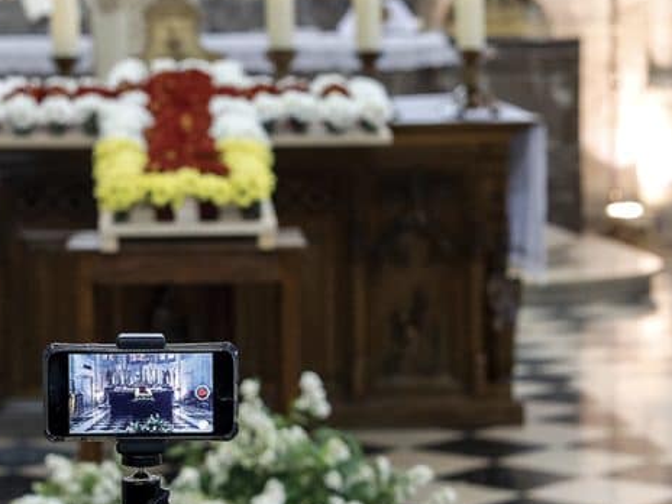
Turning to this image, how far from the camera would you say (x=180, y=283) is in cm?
601

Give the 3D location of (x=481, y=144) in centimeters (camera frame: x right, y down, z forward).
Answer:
(47, -35, 686)

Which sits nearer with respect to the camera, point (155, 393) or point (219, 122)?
point (155, 393)

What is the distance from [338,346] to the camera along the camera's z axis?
6916 millimetres

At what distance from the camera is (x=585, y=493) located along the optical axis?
595cm

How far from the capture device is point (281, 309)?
6.10 meters

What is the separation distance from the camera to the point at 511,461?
6426 millimetres

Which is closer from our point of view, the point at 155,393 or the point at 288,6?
the point at 155,393

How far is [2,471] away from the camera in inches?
248

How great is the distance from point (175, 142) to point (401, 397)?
4.95 ft

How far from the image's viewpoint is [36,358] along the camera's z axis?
6853mm

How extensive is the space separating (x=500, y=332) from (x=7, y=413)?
1.63m

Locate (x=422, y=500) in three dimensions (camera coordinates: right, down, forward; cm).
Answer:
(24, 69, 589)

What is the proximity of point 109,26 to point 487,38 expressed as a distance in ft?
19.8

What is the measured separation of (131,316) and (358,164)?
90 centimetres

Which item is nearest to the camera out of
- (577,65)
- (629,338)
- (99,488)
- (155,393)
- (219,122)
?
(155,393)

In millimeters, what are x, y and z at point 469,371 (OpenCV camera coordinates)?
(438, 392, 6952)

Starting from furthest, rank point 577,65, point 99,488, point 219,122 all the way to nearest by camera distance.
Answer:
1. point 577,65
2. point 219,122
3. point 99,488

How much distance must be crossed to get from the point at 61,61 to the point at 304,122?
904 mm

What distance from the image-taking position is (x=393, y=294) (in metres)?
6.93

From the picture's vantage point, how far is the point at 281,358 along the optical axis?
6147 mm

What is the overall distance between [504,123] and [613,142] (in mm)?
7650

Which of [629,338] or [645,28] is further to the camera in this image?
[645,28]
